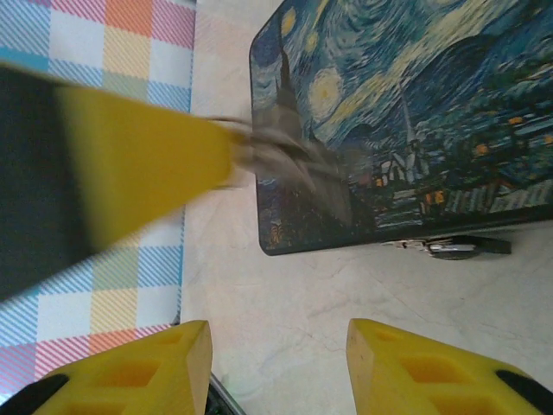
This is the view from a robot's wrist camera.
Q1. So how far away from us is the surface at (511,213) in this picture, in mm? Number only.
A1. 113

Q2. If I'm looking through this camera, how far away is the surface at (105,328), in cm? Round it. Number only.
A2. 69

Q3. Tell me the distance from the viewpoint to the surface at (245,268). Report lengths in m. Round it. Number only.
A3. 0.46

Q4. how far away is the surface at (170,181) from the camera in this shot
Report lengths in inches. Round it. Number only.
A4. 3

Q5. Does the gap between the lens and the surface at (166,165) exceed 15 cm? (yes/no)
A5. No.

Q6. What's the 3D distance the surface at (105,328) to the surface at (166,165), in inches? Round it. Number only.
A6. 29

